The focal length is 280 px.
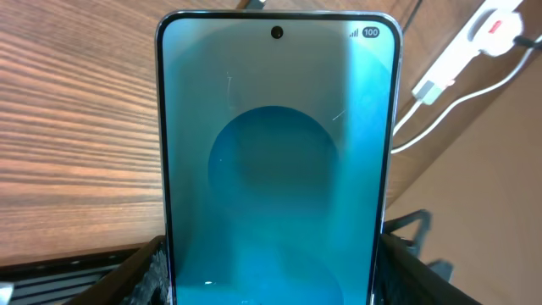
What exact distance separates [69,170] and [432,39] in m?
0.460

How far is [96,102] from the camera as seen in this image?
0.678ft

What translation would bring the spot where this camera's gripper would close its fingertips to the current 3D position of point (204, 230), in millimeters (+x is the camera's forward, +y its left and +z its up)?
(-7, 21, 9)

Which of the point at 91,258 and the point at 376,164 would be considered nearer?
the point at 376,164

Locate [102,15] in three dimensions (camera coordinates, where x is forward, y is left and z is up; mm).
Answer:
(174, 108, 88)

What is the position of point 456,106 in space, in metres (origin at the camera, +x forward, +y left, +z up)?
(0.599, -0.408, 0.103)

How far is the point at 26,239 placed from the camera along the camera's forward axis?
25.4 centimetres

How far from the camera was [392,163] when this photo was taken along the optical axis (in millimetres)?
626

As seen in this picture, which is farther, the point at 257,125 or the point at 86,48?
the point at 86,48

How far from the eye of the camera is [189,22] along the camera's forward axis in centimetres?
7.6

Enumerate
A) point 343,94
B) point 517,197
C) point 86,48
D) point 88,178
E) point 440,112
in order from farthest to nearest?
point 517,197, point 440,112, point 88,178, point 86,48, point 343,94

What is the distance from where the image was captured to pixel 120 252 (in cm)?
33.4

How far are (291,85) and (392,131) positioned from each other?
0.033m

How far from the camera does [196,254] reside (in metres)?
0.090

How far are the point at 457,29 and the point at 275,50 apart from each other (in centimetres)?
45.0

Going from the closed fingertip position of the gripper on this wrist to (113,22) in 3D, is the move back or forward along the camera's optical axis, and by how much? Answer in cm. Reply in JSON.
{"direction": "forward", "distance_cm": 8.4}

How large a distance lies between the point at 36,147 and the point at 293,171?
0.221 metres

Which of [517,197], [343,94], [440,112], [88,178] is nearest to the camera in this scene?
[343,94]

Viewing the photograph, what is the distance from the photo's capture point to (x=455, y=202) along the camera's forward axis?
755mm

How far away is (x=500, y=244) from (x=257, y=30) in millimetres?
867

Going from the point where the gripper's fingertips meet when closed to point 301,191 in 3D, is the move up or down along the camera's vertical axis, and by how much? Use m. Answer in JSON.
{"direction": "up", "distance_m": 0.022}

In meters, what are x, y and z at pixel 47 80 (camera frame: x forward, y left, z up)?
(0.181, 0.150, 0.048)

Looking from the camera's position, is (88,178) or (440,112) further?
(440,112)

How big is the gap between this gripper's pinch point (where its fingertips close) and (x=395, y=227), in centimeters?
33.0

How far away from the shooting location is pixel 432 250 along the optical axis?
78.2 centimetres

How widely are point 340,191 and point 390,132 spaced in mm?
23

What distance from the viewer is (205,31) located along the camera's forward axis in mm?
77
